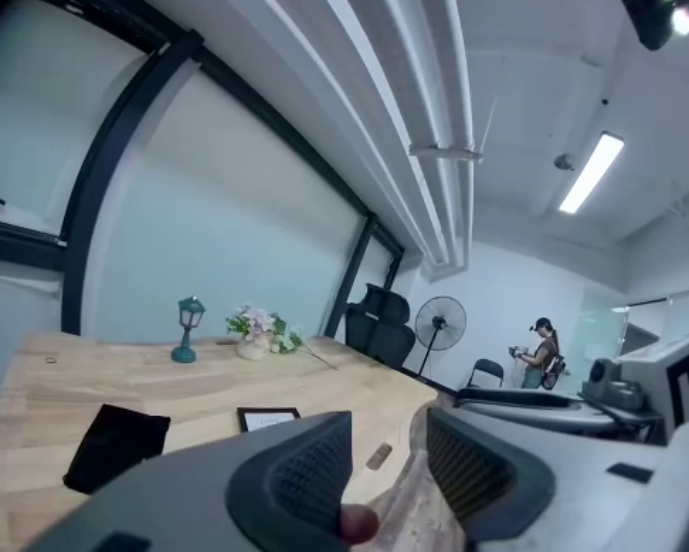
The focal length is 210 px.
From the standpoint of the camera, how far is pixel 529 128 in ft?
5.014

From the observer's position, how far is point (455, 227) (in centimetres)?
203.6

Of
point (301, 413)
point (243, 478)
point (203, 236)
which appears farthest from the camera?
point (203, 236)

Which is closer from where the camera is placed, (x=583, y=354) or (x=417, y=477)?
(x=417, y=477)

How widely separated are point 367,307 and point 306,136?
1.036m

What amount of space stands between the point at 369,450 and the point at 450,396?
9.464 feet

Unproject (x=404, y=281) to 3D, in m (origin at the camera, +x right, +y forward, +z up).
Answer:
(0.721, 2.491, -0.061)

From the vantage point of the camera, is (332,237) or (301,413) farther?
(332,237)

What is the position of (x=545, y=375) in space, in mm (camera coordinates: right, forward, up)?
(2270, 1597, -1107)

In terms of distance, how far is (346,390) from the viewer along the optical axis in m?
0.702

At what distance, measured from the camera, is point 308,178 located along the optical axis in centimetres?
134.1

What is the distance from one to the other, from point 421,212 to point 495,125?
4.660 ft

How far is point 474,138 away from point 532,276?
8.739 ft

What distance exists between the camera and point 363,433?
0.478m

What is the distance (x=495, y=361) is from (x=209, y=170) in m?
3.552

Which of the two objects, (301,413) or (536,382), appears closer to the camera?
(301,413)

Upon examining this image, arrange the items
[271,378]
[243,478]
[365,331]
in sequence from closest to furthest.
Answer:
[243,478] < [271,378] < [365,331]

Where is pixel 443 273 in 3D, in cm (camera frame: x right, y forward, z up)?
(157.0, 317.9, 7.2)

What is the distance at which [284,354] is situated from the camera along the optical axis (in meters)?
0.865

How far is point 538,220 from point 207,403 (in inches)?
166.19

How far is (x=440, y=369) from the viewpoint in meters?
2.769

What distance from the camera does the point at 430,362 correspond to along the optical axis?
2878 millimetres

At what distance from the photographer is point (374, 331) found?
3.845ft
